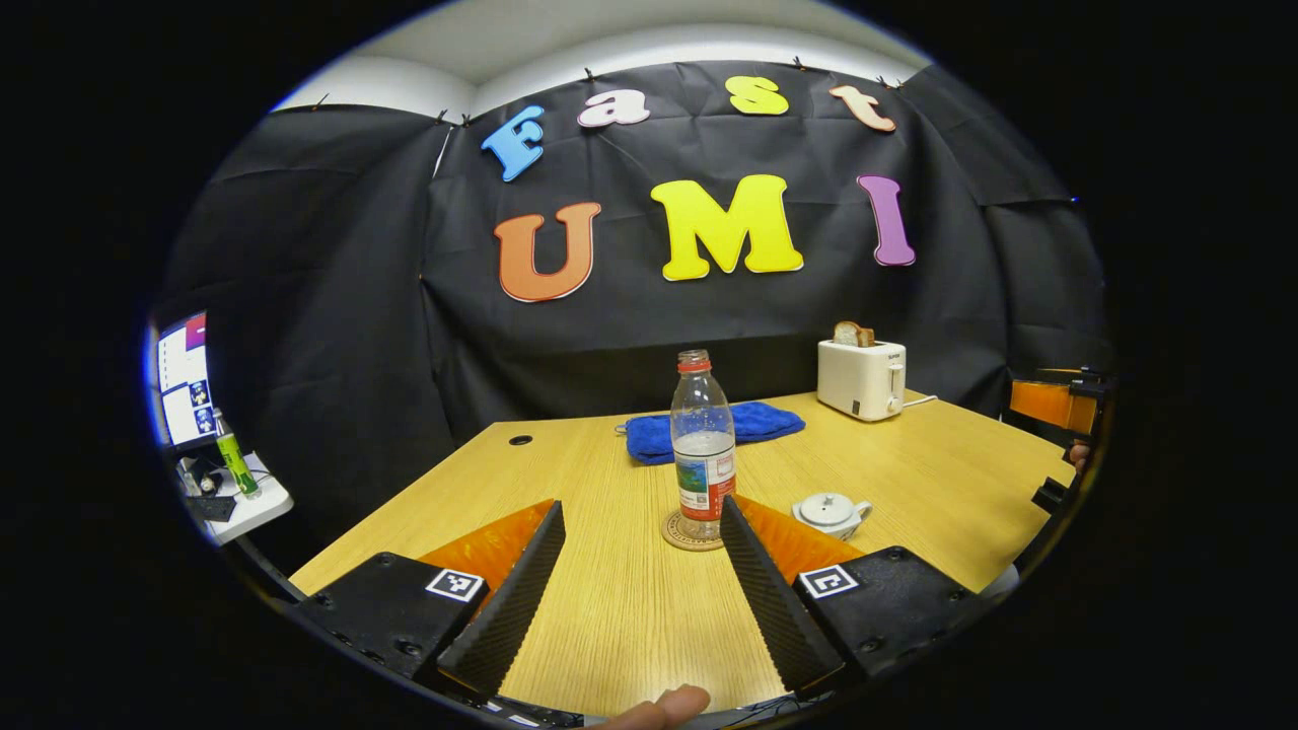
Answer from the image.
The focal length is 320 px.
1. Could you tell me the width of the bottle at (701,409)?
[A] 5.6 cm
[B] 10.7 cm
A
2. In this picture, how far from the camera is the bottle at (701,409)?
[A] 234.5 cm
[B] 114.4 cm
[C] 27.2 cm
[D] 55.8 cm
C
